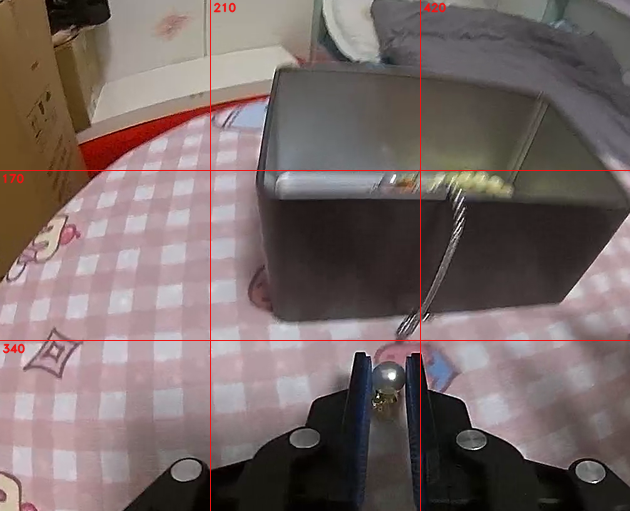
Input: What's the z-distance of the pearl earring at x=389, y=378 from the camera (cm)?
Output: Looking through the camera, the pearl earring at x=389, y=378 is about 12.1 cm away.
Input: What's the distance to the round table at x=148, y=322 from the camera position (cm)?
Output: In this image, the depth of the round table at x=148, y=322 is roughly 15.1 cm.
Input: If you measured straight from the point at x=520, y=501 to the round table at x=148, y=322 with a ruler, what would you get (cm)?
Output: The direct distance between the point at x=520, y=501 and the round table at x=148, y=322 works out to 14.7 cm.
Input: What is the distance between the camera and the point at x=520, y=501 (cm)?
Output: The distance from the camera to the point at x=520, y=501 is 5.1 cm.
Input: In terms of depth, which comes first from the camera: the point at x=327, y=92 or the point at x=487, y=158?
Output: Of the point at x=327, y=92 and the point at x=487, y=158, the lower depth value goes to the point at x=327, y=92.
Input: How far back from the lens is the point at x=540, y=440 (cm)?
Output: Measured from the camera, the point at x=540, y=440 is 11.7 cm away.
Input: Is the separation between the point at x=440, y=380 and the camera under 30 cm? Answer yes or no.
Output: Yes.
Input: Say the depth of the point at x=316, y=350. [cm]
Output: The distance from the camera to the point at x=316, y=350 is 14.6 cm.
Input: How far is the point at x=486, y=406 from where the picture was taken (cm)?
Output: The point at x=486, y=406 has a depth from the camera of 12.8 cm.
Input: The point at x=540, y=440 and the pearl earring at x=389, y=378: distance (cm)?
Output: Between the point at x=540, y=440 and the pearl earring at x=389, y=378, the distance is 6.8 cm.
